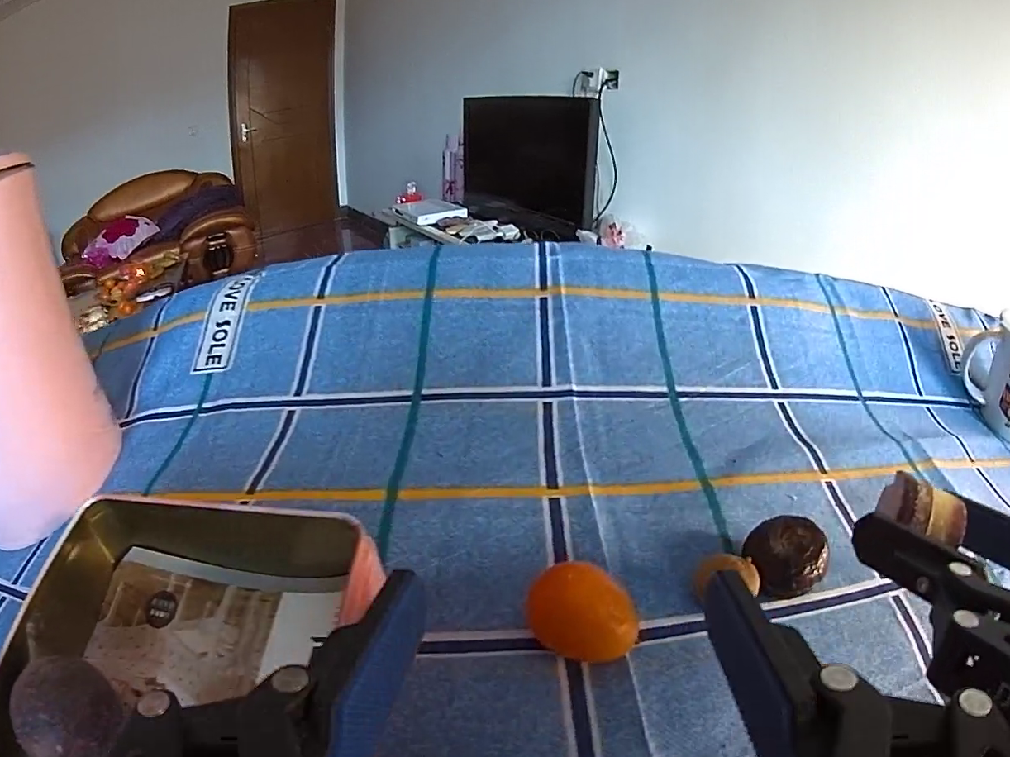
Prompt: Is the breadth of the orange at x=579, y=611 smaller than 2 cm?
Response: No.

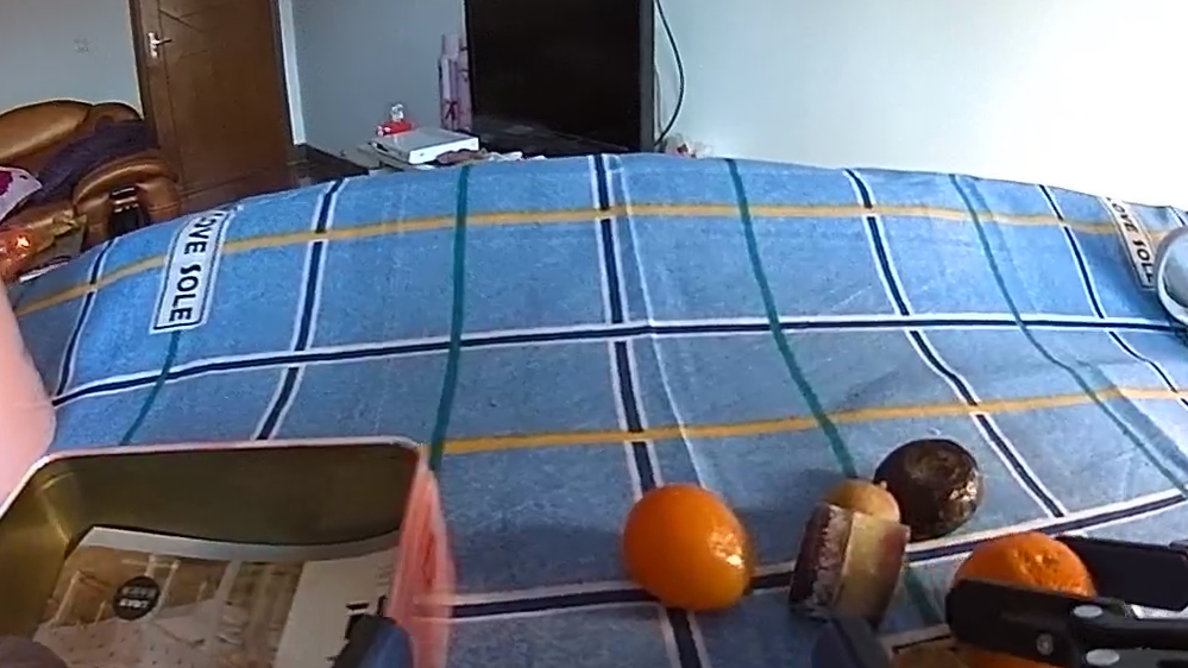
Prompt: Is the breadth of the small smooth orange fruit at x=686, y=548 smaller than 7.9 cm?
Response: Yes.

